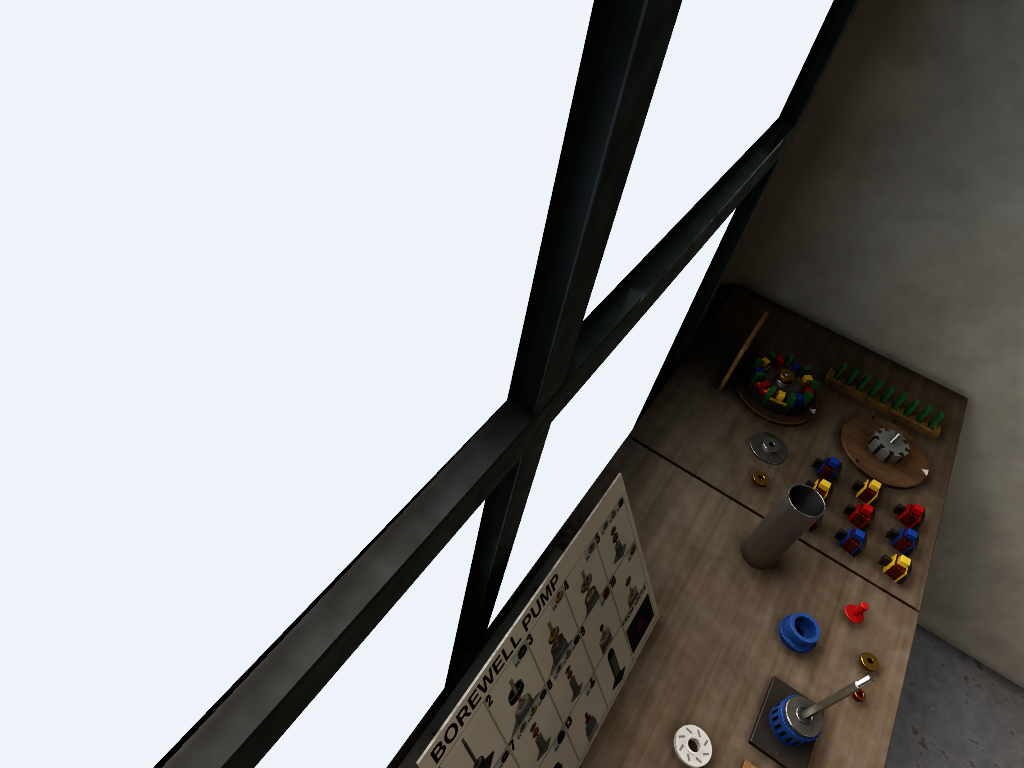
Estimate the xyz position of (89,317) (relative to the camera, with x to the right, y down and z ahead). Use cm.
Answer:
(-11.5, -1.8, 17.6)

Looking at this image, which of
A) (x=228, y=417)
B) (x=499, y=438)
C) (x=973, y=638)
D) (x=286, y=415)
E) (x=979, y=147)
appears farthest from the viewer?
(x=973, y=638)

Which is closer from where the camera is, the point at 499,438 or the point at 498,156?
the point at 498,156

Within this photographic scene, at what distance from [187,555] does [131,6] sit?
209 mm

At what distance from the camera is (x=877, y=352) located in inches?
60.33

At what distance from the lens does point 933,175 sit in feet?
4.141

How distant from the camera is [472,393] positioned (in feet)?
1.545

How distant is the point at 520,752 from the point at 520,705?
60 mm

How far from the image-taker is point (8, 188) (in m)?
0.143

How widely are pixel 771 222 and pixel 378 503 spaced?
1347mm

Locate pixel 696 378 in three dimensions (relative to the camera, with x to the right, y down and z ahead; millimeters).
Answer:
(393, -12, 1385)

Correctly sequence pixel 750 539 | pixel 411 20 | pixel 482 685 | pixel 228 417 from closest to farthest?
pixel 411 20 → pixel 228 417 → pixel 482 685 → pixel 750 539

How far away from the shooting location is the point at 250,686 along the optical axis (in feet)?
1.250

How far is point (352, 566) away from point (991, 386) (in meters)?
1.532

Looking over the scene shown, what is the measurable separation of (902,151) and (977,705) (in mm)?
1550

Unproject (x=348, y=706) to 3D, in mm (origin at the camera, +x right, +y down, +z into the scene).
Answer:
(-161, 317, 639)

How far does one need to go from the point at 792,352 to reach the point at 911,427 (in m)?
0.284

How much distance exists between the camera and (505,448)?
0.520 meters

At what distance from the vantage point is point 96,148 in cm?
15.5

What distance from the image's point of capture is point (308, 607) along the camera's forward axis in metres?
0.416

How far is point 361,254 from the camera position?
26.7 cm

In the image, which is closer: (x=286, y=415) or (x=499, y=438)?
(x=286, y=415)

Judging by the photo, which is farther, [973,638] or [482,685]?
[973,638]
